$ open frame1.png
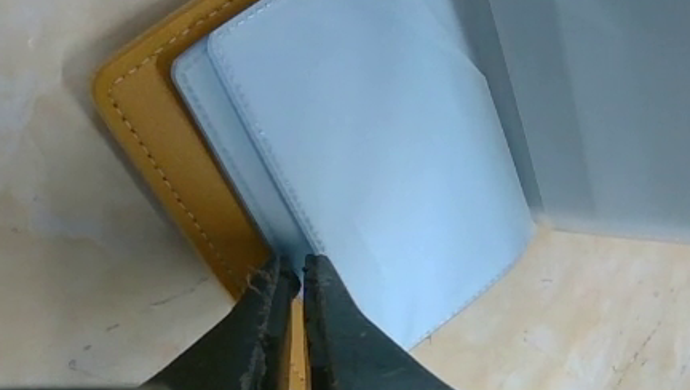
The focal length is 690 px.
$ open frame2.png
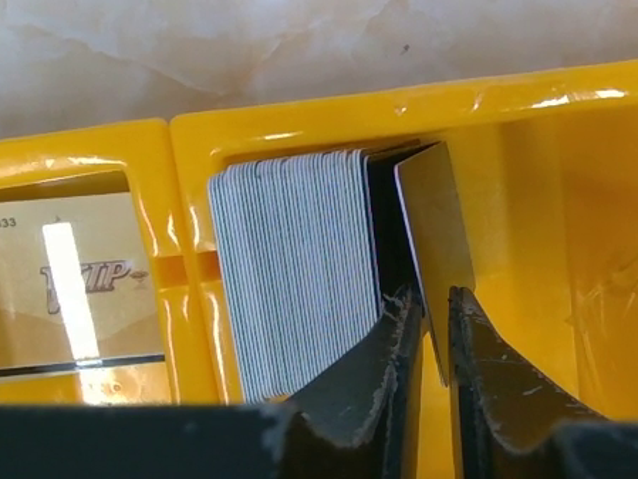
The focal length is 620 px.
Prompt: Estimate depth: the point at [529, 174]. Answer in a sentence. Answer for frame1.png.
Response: The point at [529, 174] lies at roughly 6.7 inches from the camera.

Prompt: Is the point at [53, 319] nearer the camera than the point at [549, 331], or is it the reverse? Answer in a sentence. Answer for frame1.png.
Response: Between the point at [549, 331] and the point at [53, 319], the nearer to the camera turns out to be the point at [53, 319].

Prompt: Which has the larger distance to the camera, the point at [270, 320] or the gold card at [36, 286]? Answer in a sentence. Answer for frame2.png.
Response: Depth comparison of the point at [270, 320] and the gold card at [36, 286]: the farther is the gold card at [36, 286].

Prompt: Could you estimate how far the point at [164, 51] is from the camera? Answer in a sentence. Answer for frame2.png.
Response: Along the camera's viewing axis, the point at [164, 51] is 8.6 inches out.

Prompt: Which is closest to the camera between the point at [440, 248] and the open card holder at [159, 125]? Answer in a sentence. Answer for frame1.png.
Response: For the point at [440, 248] versus the open card holder at [159, 125], closer to the camera is the open card holder at [159, 125].

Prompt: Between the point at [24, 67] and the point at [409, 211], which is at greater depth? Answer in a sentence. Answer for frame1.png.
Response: Of the point at [24, 67] and the point at [409, 211], the one with the larger depth is the point at [409, 211].

